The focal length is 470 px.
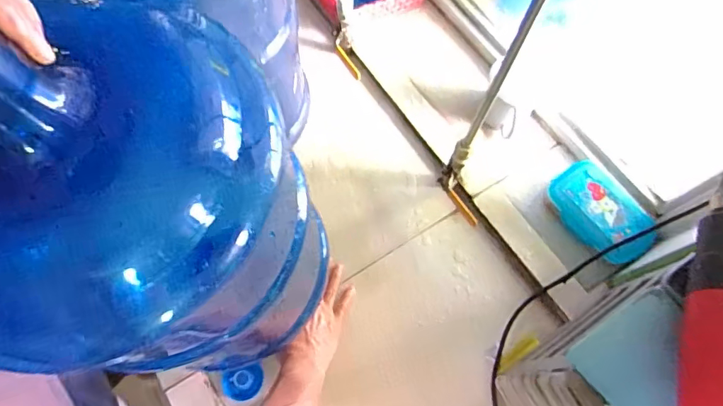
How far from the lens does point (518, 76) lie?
30.94 inches

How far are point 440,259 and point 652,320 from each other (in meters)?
0.337

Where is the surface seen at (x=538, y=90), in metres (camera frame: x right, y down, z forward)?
(0.301, -0.191, 0.801)

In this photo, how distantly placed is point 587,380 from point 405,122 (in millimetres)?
515

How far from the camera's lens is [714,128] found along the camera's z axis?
80.2cm

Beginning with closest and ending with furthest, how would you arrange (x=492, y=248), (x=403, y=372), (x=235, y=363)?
(x=235, y=363), (x=403, y=372), (x=492, y=248)

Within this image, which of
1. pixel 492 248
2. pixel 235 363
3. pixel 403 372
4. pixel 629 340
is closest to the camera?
pixel 629 340

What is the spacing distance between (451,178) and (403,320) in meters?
0.220

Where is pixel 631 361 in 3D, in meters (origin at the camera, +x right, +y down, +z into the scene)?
(0.231, 0.136, 0.402)

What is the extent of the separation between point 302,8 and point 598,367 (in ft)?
2.582

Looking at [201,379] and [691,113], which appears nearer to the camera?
[201,379]

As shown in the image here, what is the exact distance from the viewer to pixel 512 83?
0.788 meters

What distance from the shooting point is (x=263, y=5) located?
0.507m

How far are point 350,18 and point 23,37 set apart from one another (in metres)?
0.622

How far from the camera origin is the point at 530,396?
21.30 inches

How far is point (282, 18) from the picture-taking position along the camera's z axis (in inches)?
22.33

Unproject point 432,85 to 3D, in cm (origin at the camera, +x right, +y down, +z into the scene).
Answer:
(12.5, -20.6, 83.0)

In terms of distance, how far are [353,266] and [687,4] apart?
26.94 inches

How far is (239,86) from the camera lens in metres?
0.340

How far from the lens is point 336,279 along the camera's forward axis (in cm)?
68.9

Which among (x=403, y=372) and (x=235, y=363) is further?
(x=403, y=372)

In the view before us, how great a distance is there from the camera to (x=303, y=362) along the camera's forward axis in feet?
1.873
